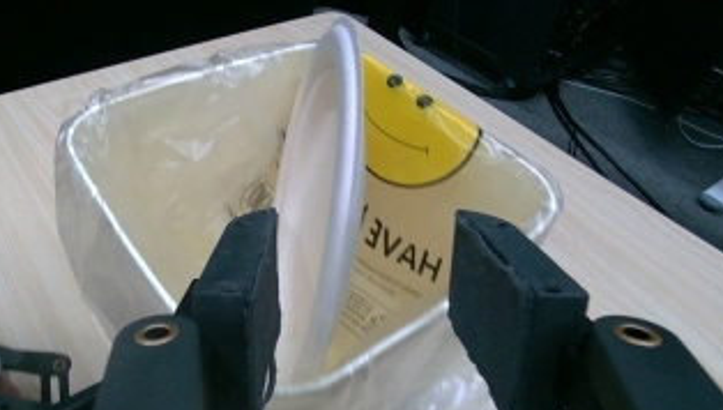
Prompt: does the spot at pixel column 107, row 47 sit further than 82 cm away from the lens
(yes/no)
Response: Yes.

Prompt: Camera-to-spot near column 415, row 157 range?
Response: Looks like 24.6 cm.

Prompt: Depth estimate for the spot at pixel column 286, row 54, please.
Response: It's 26.1 cm away.

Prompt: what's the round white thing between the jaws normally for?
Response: serving food

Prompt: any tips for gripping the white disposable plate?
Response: Pinch it lightly by the rim so it doesn't bend or crack.

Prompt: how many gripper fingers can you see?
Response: two

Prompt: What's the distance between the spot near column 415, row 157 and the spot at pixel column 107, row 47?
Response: My estimate is 129.8 cm.

